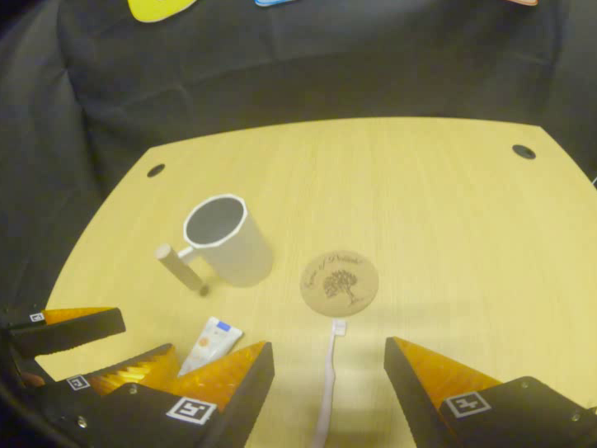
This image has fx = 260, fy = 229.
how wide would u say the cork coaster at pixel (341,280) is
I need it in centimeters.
8.5cm

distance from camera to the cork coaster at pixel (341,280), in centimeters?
28.4cm

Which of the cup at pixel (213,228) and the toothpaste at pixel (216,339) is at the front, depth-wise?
The toothpaste

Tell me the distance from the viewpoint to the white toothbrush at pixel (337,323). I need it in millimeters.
253mm

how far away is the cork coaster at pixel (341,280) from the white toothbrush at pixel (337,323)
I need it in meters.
0.055m

